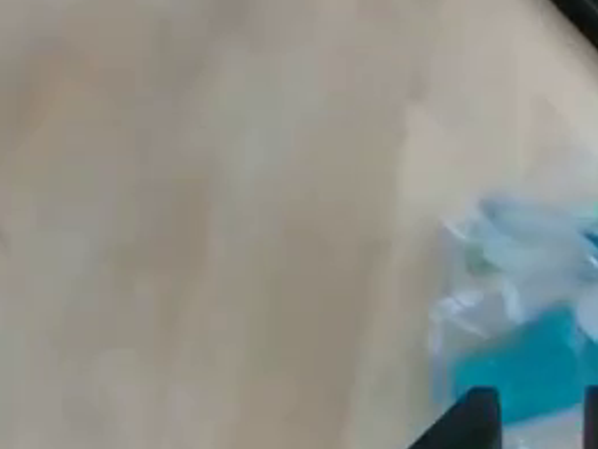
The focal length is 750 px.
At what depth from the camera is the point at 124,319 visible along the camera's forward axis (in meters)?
0.245

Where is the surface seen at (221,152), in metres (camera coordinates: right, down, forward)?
(-0.027, -0.027, 0.295)

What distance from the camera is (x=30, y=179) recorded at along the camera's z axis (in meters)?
0.248

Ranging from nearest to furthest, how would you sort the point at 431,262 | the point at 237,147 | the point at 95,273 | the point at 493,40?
1. the point at 95,273
2. the point at 237,147
3. the point at 431,262
4. the point at 493,40

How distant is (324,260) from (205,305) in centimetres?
6.0

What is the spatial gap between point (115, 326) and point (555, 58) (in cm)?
38.7

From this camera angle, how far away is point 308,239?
0.995ft

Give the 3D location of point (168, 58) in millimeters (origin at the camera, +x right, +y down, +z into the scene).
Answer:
(-46, -61, 300)

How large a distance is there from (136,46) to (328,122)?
0.086 m

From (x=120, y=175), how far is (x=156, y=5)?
0.256 ft

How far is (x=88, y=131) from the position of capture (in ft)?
0.874

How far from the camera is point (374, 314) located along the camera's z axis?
1.010 ft

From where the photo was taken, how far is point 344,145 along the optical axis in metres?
0.338

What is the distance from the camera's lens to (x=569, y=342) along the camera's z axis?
0.260 meters

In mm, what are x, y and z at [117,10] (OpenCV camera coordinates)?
(-62, -76, 294)

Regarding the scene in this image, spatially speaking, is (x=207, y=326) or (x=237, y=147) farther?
(x=237, y=147)

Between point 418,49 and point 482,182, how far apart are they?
0.262ft

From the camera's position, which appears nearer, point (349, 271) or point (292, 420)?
point (292, 420)

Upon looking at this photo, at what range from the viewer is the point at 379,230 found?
33.1cm

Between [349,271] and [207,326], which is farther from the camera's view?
[349,271]

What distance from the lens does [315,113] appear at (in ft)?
1.100

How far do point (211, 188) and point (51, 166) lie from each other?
55 millimetres

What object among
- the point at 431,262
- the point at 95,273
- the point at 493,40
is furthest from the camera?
the point at 493,40
